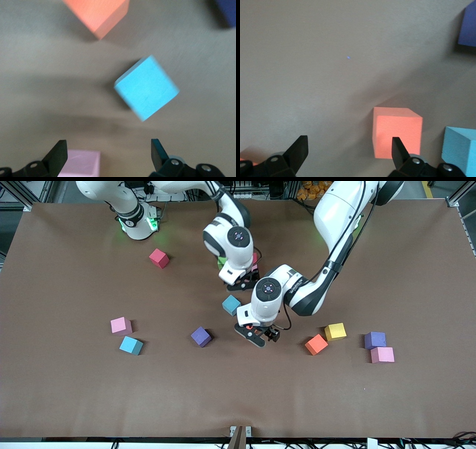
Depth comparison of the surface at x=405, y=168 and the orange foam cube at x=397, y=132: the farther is the orange foam cube at x=397, y=132.
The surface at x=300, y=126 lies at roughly 26cm from the camera.
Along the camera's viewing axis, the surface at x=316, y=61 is 25cm out.
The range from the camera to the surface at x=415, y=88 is 24cm.
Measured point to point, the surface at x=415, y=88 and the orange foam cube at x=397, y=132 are 9cm apart.
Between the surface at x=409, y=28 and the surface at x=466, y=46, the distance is 10cm.
